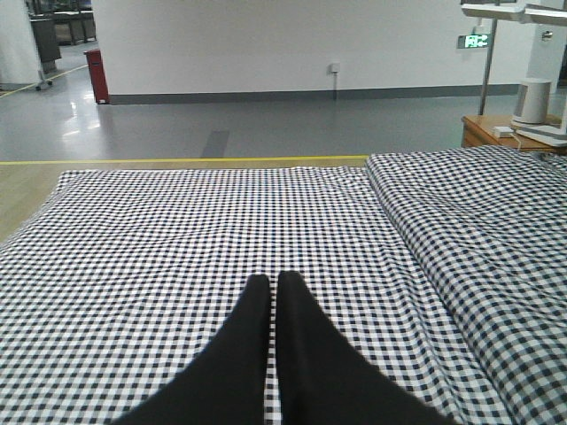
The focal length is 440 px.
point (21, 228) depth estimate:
115.1 centimeters
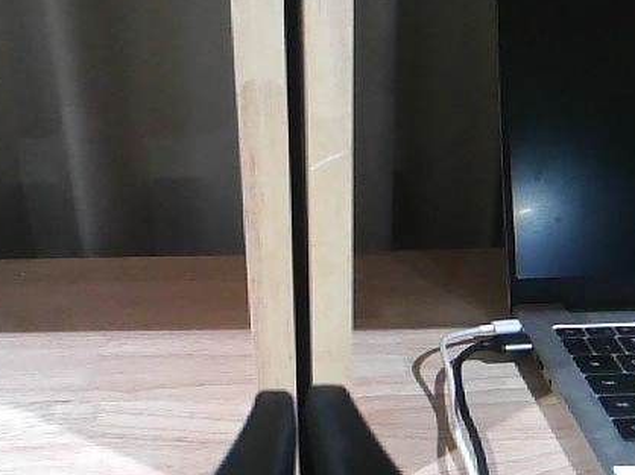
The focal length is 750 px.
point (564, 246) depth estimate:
49.8 centimeters
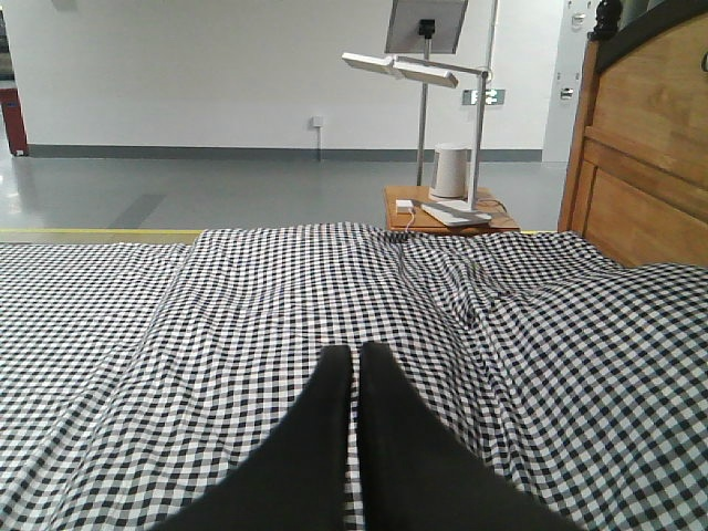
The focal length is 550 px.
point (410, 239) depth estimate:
147.0 centimeters
